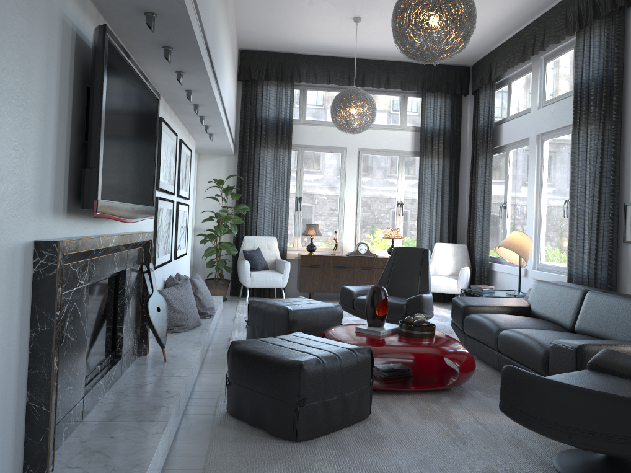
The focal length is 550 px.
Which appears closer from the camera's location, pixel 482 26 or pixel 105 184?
pixel 105 184

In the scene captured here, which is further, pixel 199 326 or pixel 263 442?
pixel 199 326

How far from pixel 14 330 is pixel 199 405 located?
152 centimetres

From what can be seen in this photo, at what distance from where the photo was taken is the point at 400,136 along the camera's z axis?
763cm

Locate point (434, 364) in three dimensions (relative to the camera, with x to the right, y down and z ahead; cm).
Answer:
(85, 92, 398)

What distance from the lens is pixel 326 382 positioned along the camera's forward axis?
2.64 metres

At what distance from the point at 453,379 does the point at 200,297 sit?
7.37ft

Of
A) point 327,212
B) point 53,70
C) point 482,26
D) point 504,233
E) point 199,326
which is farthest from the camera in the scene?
point 327,212

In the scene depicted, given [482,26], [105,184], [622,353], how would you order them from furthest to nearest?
[482,26]
[622,353]
[105,184]

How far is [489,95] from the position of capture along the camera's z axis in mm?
6998

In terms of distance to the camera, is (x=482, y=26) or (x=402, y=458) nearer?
(x=402, y=458)

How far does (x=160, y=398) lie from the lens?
8.62 ft

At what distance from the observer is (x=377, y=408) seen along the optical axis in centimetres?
308

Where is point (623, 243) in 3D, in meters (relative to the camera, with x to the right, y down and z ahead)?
(2.53, 0.05, 4.52)

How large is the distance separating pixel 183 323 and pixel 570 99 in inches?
165

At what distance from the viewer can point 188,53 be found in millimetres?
2880

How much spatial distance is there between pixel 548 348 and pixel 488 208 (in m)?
3.85

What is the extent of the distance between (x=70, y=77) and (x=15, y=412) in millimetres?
1181

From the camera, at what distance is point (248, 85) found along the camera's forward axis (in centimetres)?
726

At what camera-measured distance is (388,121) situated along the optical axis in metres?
7.63

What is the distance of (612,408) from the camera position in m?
2.02

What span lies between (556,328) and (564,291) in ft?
1.07

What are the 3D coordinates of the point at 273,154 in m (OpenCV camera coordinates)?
(-0.56, -1.09, 7.28)
